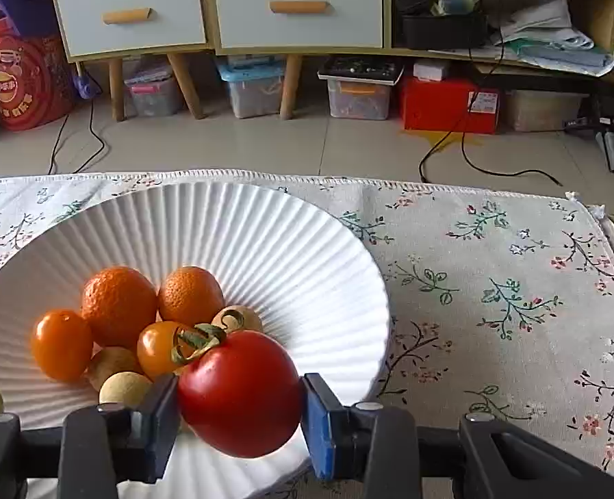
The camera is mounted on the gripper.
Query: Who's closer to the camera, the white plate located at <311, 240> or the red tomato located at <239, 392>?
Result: red tomato
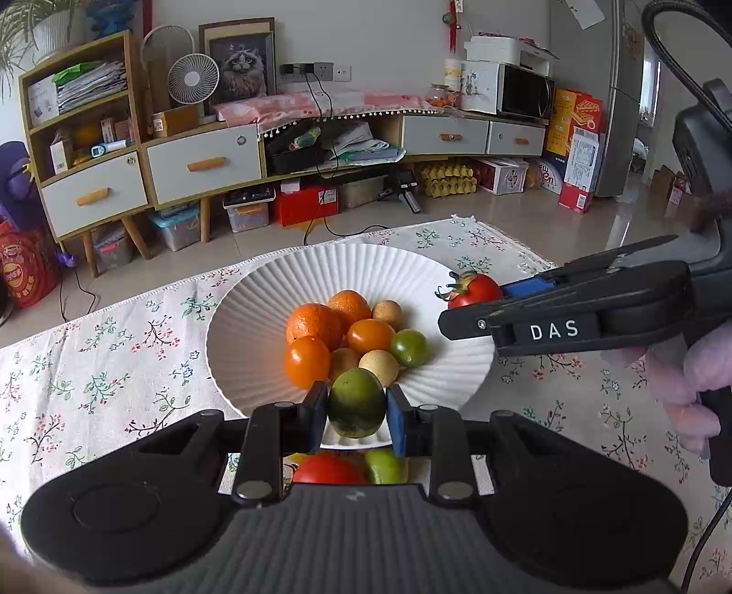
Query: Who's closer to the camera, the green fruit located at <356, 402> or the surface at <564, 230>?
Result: green fruit located at <356, 402>
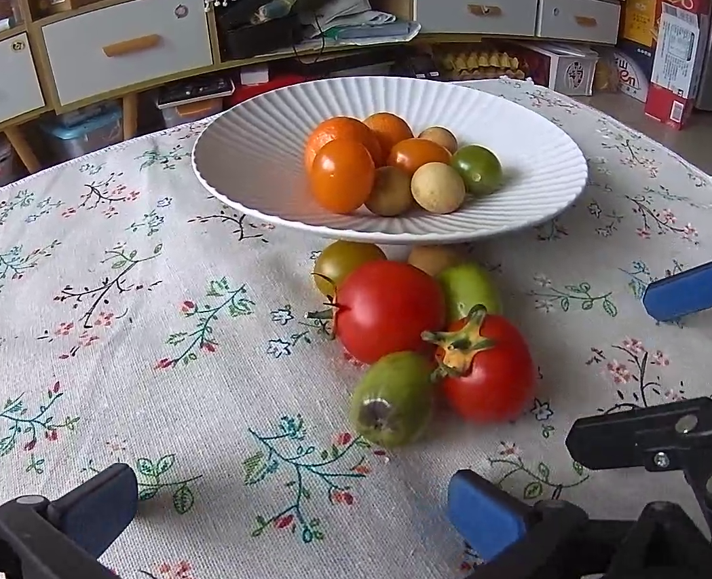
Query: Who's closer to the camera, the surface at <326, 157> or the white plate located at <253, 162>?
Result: surface at <326, 157>
